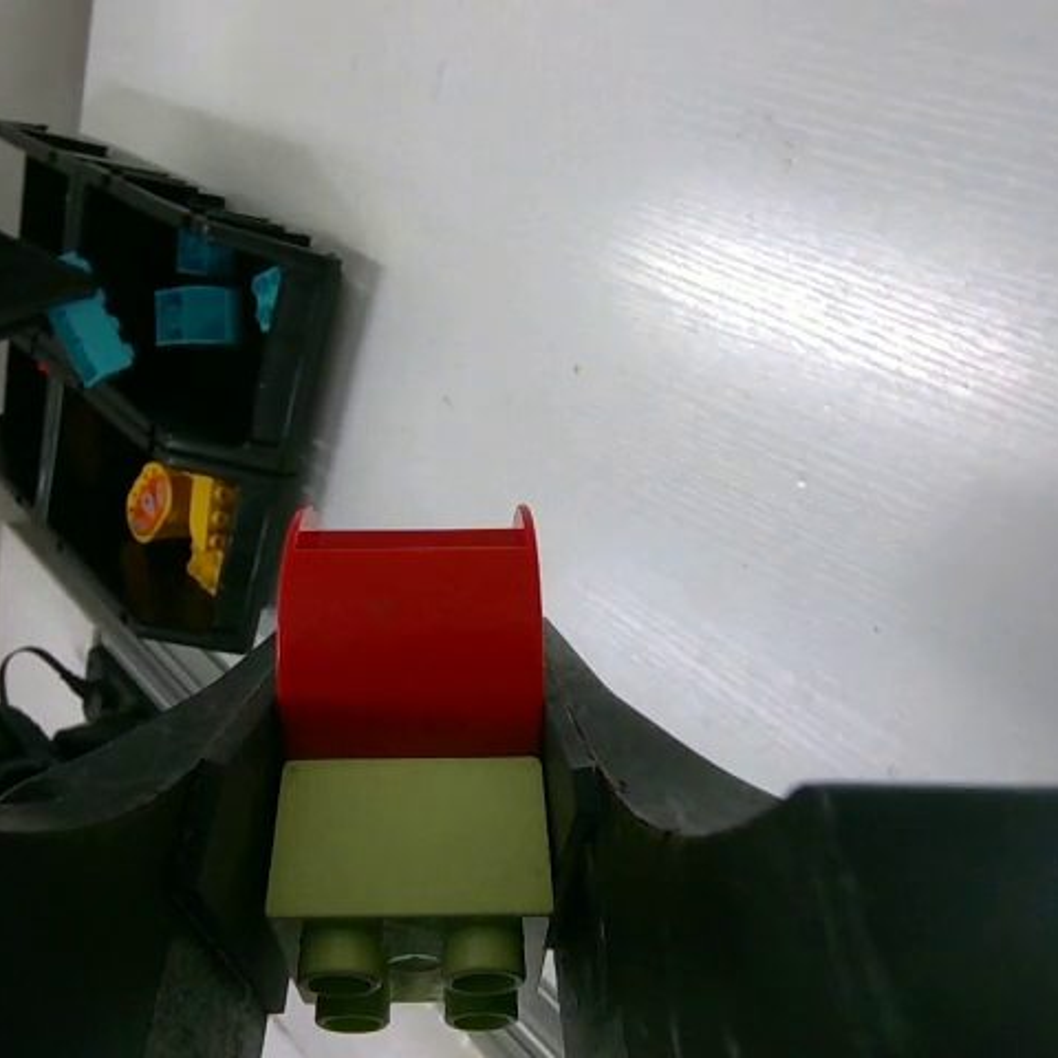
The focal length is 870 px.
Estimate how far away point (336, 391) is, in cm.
48.3
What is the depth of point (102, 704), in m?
0.706
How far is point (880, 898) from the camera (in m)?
0.031
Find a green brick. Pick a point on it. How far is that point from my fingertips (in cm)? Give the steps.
Where the fingertips would meet: at (421, 634), depth ≈ 14.9 cm
Green brick: at (380, 838), depth ≈ 9.7 cm
Ahead = object depth - fingertip depth = 9.7 - 14.9 = -5.2 cm
Right of the fingertips ≈ -0.3 cm
Down from the fingertips ≈ 1.6 cm
Straight-line distance = √(ahead² + right² + down²) = √((-5.2)² + (-0.3)² + 1.6²) = 5.4 cm
